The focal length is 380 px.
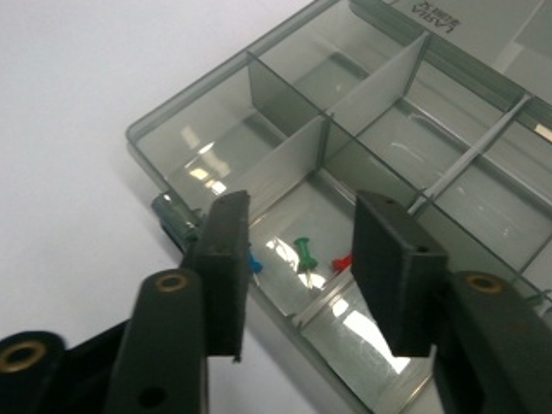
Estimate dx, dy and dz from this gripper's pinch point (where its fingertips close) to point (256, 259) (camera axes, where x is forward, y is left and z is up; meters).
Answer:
(0.050, 0.015, -0.016)

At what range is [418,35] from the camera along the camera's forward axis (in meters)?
0.168

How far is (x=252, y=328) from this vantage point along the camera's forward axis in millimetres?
153

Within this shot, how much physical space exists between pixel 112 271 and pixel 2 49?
16.6cm

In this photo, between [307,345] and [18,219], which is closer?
[307,345]

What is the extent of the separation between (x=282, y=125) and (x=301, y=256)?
0.065 m

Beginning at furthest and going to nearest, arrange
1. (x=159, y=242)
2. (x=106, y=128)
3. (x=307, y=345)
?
(x=106, y=128) > (x=159, y=242) > (x=307, y=345)

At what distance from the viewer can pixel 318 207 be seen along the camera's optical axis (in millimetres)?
173

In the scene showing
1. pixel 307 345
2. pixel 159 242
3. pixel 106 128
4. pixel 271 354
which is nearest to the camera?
pixel 307 345

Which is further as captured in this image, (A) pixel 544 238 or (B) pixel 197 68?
(B) pixel 197 68

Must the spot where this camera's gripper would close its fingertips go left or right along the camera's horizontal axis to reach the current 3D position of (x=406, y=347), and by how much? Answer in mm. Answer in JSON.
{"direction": "right", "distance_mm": 20}

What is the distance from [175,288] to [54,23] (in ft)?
0.788

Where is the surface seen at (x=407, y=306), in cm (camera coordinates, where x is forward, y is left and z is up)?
(7.3, -2.5, -1.9)

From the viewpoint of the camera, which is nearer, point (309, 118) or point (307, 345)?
point (307, 345)

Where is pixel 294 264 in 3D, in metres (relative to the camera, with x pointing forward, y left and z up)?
(0.163, -0.008, -0.025)

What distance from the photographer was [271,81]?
0.161 m

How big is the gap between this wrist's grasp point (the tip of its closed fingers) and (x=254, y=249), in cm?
5.7

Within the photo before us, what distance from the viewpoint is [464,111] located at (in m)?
0.194

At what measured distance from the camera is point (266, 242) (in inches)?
6.56

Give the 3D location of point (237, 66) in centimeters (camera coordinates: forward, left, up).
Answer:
(16.3, 1.7, 6.1)

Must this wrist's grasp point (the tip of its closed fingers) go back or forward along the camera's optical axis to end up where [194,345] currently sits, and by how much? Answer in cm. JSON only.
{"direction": "back", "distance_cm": 5.9}

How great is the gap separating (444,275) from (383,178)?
0.076 metres

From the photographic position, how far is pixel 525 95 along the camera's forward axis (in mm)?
147

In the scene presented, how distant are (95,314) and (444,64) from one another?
0.615 feet

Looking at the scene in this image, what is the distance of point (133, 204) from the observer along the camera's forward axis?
0.178 m

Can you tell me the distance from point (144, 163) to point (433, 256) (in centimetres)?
10.9

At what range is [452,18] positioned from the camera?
22.0cm
